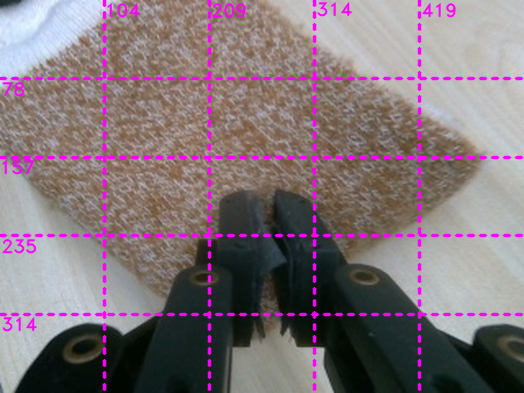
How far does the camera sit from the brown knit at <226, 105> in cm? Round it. 12
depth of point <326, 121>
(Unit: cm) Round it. 11
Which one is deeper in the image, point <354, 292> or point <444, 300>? point <444, 300>
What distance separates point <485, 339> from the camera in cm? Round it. 6
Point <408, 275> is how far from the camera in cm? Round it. 14
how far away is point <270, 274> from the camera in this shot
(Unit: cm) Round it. 9
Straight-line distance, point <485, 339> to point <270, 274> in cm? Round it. 5
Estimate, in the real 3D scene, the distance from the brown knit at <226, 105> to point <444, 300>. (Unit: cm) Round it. 11
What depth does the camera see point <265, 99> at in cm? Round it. 12
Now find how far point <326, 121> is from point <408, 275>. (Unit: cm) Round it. 7
